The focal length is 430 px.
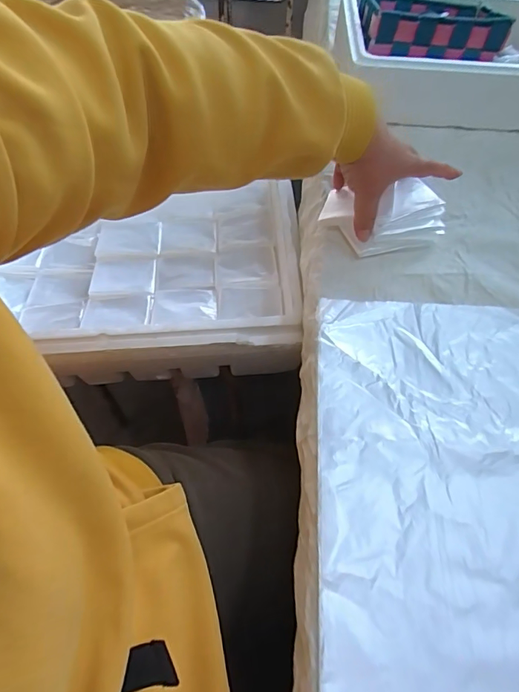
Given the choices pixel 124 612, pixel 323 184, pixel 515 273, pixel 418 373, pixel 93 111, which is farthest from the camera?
pixel 323 184

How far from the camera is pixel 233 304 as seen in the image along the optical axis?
1.860 feet

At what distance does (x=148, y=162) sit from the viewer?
0.284 metres

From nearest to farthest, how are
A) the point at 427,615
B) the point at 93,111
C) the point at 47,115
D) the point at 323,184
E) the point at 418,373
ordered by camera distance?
the point at 47,115 < the point at 93,111 < the point at 427,615 < the point at 418,373 < the point at 323,184

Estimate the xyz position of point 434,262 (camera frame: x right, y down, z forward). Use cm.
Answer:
(19.2, -9.4, 45.9)

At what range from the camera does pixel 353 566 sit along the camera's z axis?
0.336 metres

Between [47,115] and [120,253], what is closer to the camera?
[47,115]

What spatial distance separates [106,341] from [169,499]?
206mm

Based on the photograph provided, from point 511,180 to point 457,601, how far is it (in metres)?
0.464

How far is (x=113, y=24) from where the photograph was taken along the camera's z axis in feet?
0.757

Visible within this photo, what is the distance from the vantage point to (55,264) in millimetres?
613

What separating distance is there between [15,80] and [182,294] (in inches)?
15.64

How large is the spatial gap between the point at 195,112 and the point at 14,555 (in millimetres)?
255

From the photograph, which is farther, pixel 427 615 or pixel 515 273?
pixel 515 273

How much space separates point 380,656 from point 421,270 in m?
0.335

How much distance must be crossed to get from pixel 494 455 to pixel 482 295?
0.165 metres

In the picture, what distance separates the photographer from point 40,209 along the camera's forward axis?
0.703 feet

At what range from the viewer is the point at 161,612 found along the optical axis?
33.5 cm

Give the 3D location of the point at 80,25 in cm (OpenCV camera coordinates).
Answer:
(-9.9, -17.7, 21.9)

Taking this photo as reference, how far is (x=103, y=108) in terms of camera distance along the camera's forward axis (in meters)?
0.228

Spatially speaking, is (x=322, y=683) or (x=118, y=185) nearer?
(x=118, y=185)

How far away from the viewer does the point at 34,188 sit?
20.3 centimetres

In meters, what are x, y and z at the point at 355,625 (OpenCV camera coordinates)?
(0.067, 0.192, 0.322)
